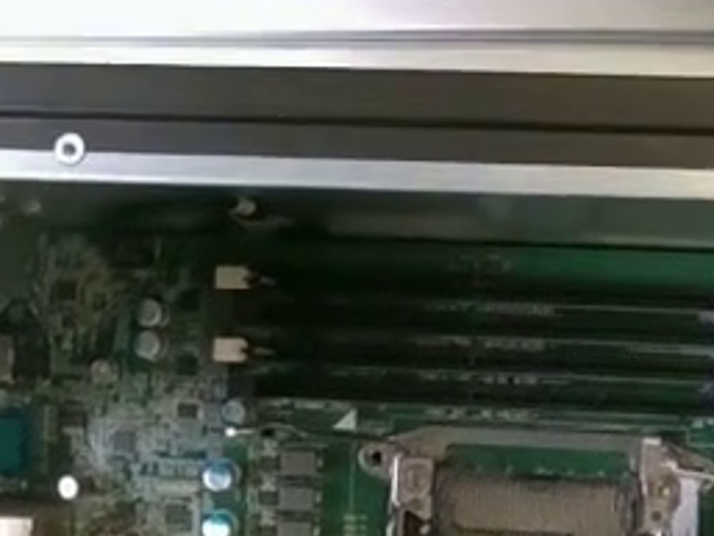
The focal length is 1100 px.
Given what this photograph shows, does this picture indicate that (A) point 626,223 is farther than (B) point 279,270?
No

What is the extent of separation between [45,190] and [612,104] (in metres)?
0.102

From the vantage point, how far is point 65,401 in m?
0.332

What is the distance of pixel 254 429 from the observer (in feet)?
1.059

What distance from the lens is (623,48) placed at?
33.9 cm

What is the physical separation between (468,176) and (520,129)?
11 mm

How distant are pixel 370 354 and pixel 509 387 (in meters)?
0.041

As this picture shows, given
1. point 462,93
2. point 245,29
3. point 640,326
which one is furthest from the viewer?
point 245,29

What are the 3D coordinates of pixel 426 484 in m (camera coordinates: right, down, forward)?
(0.020, 0.063, 0.311)

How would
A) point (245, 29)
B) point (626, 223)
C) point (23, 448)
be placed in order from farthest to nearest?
point (245, 29) → point (23, 448) → point (626, 223)

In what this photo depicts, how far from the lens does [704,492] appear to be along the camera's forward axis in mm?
296

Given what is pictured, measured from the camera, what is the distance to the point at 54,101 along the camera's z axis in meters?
0.180

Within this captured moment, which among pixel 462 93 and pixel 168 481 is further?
pixel 168 481

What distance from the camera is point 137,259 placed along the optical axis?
0.333 meters

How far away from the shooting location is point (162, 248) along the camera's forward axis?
1.090ft

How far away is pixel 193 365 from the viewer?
327mm

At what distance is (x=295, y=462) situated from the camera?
315 mm

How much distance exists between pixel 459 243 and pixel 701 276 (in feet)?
0.230

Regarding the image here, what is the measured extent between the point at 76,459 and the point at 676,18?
0.741ft

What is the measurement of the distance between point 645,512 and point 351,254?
11.3 cm

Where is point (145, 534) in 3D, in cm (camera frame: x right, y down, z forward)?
(-6.3, 8.0, 32.4)

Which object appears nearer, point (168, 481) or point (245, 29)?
point (168, 481)

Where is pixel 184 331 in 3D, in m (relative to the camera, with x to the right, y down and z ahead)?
(-0.051, 0.019, 0.329)
